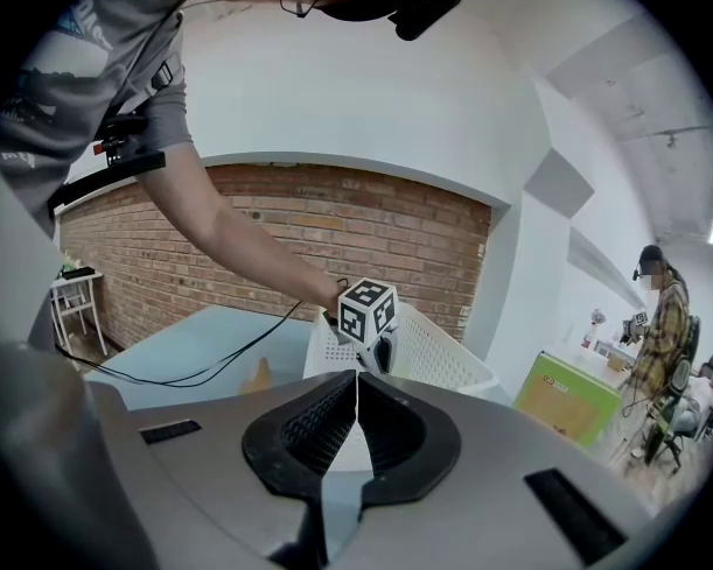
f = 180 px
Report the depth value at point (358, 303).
about 25.2cm
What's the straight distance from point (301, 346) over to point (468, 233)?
about 84.8cm
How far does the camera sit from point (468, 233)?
about 71.8cm
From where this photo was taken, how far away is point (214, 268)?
about 71.7cm
